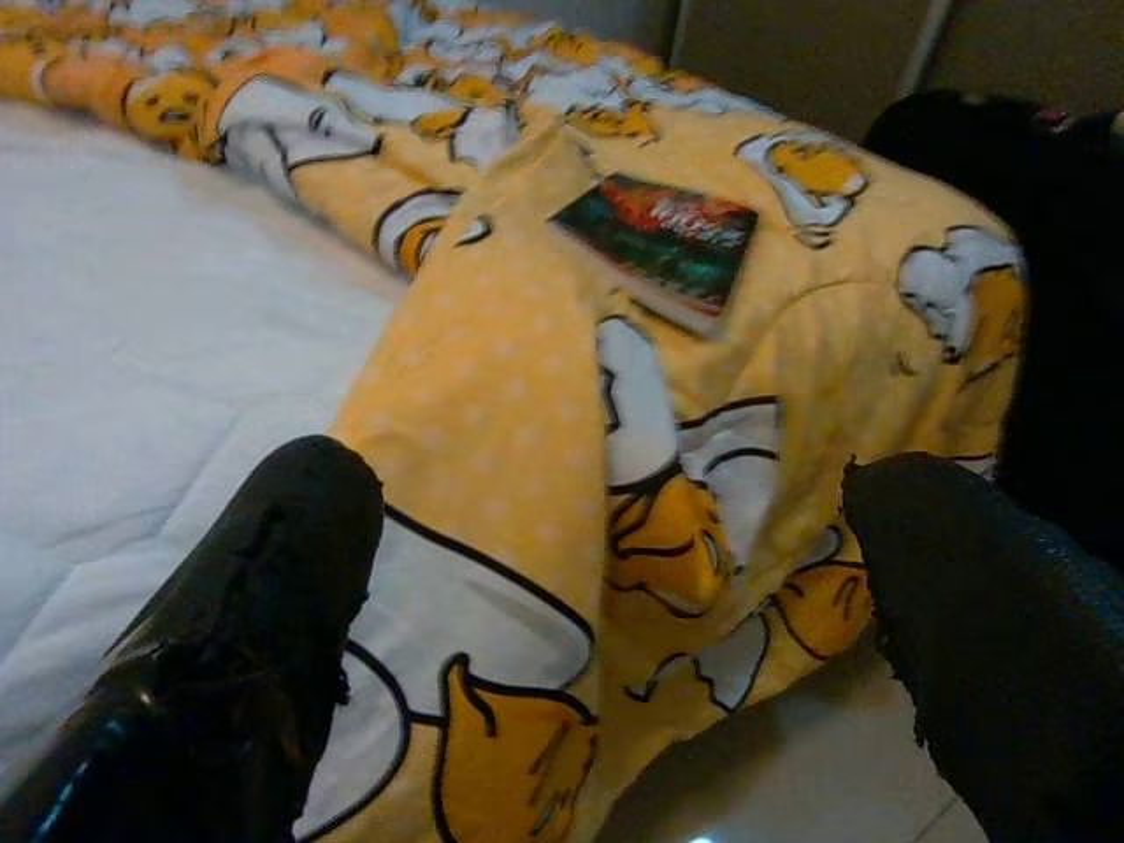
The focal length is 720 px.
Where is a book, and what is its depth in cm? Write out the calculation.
Position in the image: (677, 244)
Edges: (563, 209), (738, 276)
Span in the image = √((738 - 563)² + (276 - 209)²) = 187 px
True span ≈ 13.9 cm
Depth = focal length · true span / span in the image = 720 · 13.9 / 187 = 53.5 cm
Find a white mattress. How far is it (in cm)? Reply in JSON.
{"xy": [188, 325], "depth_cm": 44.8}
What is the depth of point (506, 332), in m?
0.411
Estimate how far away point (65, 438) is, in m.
0.364
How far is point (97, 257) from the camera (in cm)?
49.9
